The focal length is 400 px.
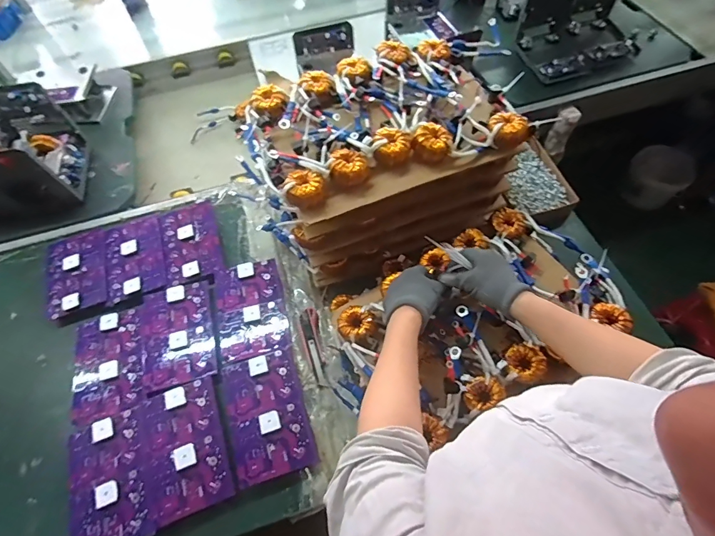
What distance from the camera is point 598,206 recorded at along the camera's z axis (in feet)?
6.185

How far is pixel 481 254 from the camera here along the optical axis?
23.46 inches

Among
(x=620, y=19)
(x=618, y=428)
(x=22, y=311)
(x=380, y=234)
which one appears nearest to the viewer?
(x=618, y=428)

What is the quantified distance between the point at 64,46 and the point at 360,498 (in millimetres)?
1666

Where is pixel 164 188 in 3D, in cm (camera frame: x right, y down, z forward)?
(-52.9, -21.8, 109.6)

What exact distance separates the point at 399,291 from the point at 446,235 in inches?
11.24

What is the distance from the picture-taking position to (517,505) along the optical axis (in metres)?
0.248

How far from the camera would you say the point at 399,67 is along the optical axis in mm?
728

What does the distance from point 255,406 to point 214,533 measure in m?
0.192

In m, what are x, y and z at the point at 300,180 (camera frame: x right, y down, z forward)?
(-0.087, -0.134, 0.612)

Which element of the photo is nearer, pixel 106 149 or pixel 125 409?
pixel 125 409

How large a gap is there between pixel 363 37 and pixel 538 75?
567 millimetres

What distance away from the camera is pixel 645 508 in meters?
0.215

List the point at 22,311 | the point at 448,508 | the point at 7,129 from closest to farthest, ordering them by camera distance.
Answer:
the point at 448,508
the point at 22,311
the point at 7,129

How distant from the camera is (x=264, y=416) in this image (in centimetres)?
66.5

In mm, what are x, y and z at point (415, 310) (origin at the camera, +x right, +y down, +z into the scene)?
(79, 58, 551)

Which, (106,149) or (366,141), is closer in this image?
(366,141)

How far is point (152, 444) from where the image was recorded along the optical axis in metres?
0.663

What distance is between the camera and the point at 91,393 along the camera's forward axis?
0.706 meters

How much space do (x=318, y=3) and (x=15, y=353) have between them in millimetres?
1339

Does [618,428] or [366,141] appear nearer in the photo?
[618,428]

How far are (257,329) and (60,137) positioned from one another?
0.741 m

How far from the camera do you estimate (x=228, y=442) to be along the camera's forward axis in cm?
66.4
